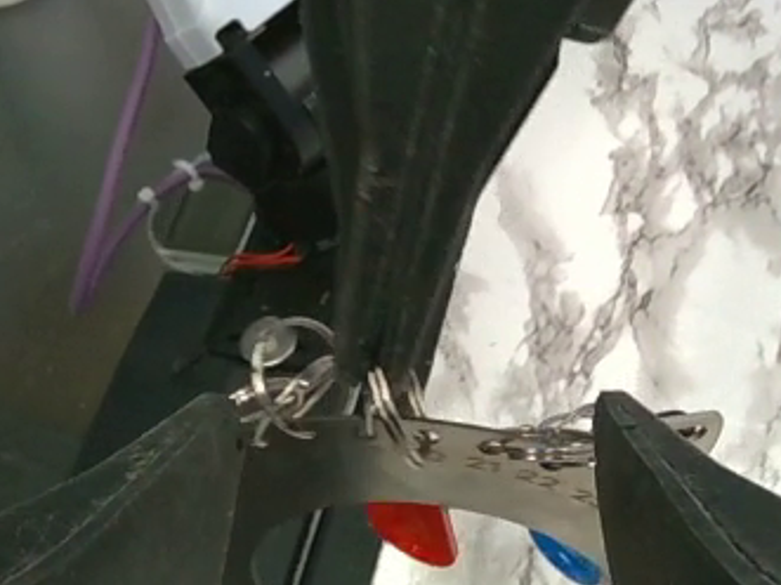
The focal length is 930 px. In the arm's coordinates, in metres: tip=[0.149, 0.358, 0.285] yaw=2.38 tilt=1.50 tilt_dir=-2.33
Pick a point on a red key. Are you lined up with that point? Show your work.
Red key: pixel (421, 529)
Going straight down, the gripper lands at: (424, 470)
Error right in the picture: about -0.005 m
Error up in the picture: about 0.004 m
Picture right, in the arm's axes = (cos(yaw), sin(yaw)) = (cos(2.38), sin(2.38)) = (-0.724, 0.690)
Picture up, in the arm's axes = (-sin(yaw), cos(yaw)) = (-0.690, -0.724)
Move = error right * picture right + error up * picture up = -0.005 * (-0.724, 0.690) + 0.004 * (-0.690, -0.724) = (0.001, -0.006) m
New position = tip + move = (0.149, 0.358) + (0.001, -0.006) = (0.150, 0.352) m
Length of the move = sqrt(0.001^2 + (-0.006)^2) = 0.006 m
Lined up (within 0.02 m)? 0.006 < 0.02, so yes
